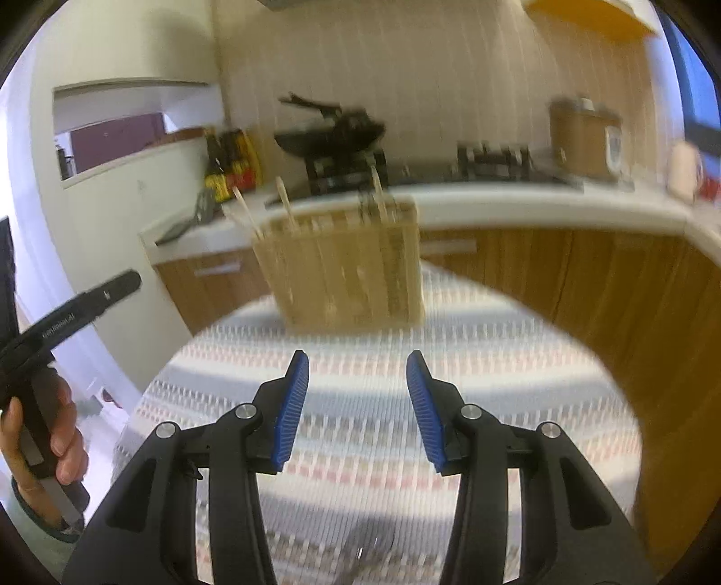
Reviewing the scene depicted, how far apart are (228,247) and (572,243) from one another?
716 mm

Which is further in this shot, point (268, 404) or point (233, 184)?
point (233, 184)

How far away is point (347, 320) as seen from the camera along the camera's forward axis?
33.7cm

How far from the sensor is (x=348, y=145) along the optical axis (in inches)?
23.52

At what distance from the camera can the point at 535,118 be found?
73.3cm

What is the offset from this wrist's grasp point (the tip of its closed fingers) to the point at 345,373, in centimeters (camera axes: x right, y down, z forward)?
(-1.6, 5.3, 16.8)

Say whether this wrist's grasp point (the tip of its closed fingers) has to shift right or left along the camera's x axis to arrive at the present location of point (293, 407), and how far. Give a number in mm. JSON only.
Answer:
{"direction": "left", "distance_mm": 24}

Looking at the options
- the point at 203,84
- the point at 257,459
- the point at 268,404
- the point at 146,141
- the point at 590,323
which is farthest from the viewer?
the point at 146,141

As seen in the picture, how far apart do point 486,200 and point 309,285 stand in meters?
0.325

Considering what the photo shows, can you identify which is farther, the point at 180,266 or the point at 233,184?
the point at 233,184

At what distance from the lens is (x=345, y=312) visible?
0.330 m

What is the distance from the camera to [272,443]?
0.066 metres

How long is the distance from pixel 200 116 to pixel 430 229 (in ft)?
3.494

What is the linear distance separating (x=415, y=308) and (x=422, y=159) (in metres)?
0.759

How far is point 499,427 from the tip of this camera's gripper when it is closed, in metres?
0.073

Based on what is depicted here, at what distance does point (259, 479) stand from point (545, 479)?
0.795 feet

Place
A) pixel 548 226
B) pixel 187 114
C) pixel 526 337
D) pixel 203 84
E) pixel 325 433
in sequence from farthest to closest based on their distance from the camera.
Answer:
pixel 187 114 → pixel 203 84 → pixel 548 226 → pixel 526 337 → pixel 325 433

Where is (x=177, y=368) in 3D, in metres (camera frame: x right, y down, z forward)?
(-0.273, 0.114, 0.340)

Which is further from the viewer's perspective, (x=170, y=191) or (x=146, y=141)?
(x=146, y=141)

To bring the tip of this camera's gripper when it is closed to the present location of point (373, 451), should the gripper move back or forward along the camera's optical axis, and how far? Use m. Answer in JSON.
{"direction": "forward", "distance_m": 0.088}

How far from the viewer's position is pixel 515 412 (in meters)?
0.215

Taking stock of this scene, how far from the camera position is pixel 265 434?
0.069 meters

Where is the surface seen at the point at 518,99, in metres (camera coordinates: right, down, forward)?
(0.588, -0.715, 0.707)

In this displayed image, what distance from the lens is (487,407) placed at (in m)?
0.228

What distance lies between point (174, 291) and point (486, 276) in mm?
768

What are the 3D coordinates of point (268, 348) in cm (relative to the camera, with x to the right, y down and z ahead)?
(-12.2, 7.5, 35.2)

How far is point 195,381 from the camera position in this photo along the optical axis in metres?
0.316
